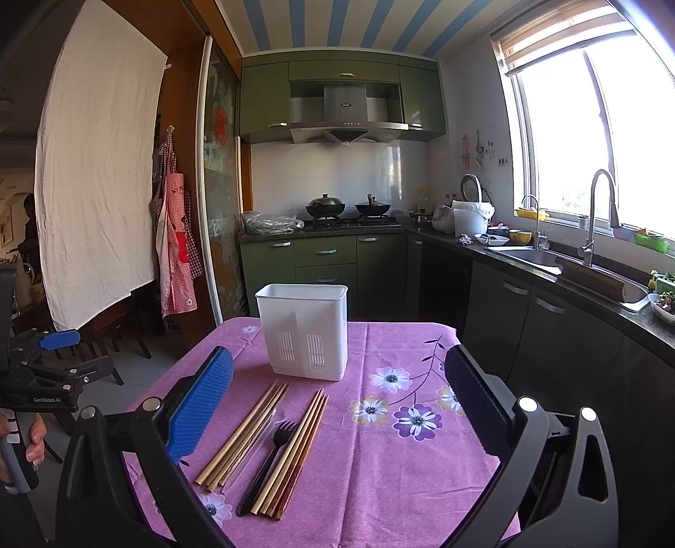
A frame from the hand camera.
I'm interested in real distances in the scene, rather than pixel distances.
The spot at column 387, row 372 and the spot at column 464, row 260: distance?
about 92.1 cm

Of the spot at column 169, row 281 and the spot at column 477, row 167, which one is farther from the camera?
the spot at column 477, row 167

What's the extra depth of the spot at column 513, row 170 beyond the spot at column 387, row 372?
about 84.8 cm

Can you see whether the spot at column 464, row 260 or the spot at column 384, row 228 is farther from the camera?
the spot at column 384, row 228

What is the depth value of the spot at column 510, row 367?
about 80.5 cm

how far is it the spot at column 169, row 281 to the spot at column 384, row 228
about 149.9 cm

